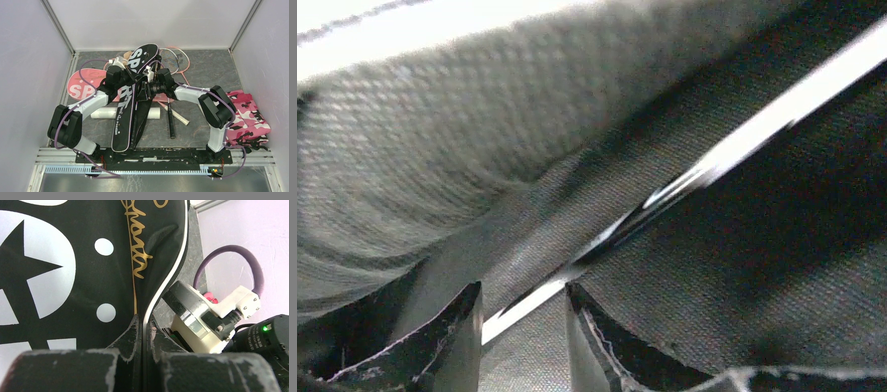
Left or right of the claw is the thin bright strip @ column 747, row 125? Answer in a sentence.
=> The answer is right.
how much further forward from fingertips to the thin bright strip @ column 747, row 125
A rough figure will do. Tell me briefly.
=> Approximately 29 millimetres.
